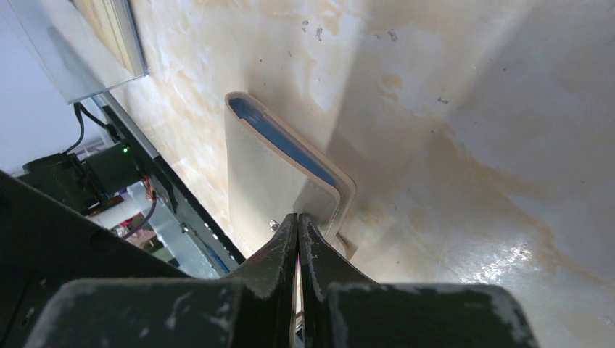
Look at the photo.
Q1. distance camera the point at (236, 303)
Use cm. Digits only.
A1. 3.2

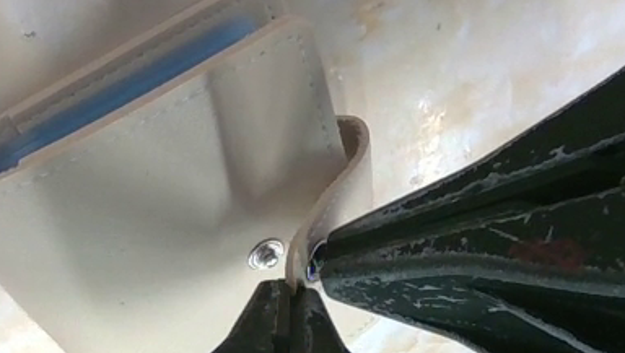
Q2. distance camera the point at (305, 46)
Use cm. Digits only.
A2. 13.4

